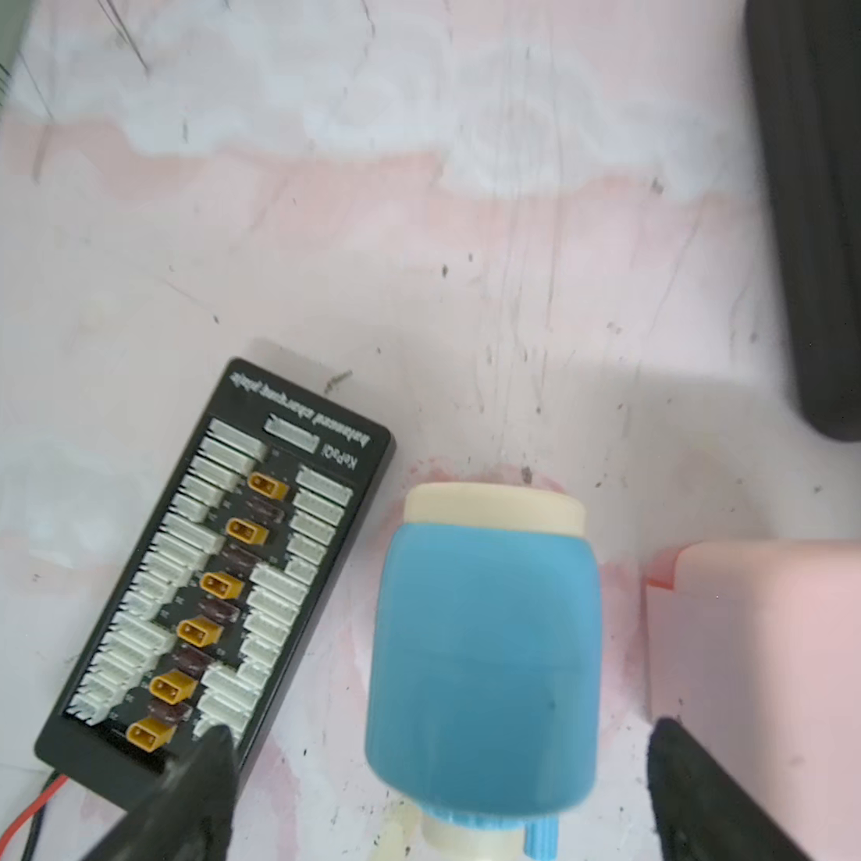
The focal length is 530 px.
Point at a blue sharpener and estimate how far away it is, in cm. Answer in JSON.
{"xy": [482, 663], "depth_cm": 11.1}
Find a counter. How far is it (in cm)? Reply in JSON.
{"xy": [515, 285], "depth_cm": 21.5}
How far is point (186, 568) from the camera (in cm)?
18.4
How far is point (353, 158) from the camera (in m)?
0.228
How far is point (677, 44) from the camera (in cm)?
23.2
